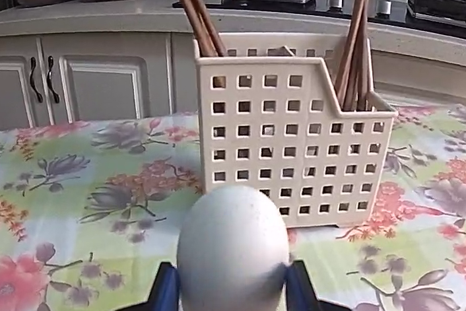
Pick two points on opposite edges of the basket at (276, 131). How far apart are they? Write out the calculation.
Actual size ~ 16.2 cm
Edge pixels: (294, 33), (297, 227)
Size in pixels = sqrt((297 - 294)**2 + (227 - 33)**2) = 194 px
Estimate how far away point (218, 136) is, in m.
0.283
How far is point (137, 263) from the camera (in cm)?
30.5
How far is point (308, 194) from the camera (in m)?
0.317
